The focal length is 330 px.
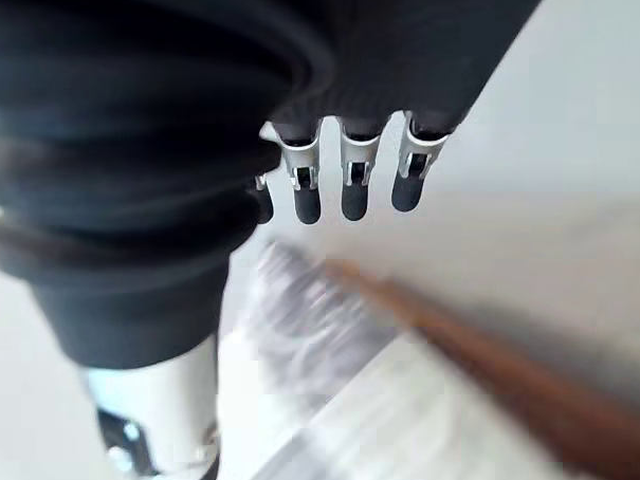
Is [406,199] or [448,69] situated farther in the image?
[406,199]

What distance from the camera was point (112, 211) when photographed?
59 millimetres

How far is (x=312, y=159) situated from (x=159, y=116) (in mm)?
109

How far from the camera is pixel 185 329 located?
87 mm

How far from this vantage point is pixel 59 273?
0.062 m

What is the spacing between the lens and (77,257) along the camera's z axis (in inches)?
2.48

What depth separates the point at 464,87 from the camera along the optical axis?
0.286 ft

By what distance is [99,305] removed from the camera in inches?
2.89

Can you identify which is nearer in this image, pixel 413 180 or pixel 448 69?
pixel 448 69

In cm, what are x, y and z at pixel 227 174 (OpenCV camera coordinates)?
(-1.8, -1.3, 6.7)

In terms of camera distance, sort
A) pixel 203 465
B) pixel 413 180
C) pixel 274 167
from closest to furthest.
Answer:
pixel 274 167 < pixel 203 465 < pixel 413 180

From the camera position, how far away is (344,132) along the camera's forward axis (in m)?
0.153

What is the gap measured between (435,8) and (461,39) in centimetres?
1.1

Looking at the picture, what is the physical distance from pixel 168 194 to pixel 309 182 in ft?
0.388

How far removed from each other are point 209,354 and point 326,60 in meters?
0.084

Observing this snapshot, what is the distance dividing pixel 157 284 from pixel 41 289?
0.024 meters

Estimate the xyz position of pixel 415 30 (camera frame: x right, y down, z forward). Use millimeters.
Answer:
(18, -40, 68)

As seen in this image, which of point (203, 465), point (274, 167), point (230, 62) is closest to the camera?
point (230, 62)

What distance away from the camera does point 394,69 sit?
0.078 meters

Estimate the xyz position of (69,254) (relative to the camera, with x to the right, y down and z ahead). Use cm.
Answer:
(-4.8, 0.3, 6.2)

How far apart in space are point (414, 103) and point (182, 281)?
0.240 ft

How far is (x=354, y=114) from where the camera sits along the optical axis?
0.092 metres

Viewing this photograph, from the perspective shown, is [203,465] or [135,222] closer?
[135,222]
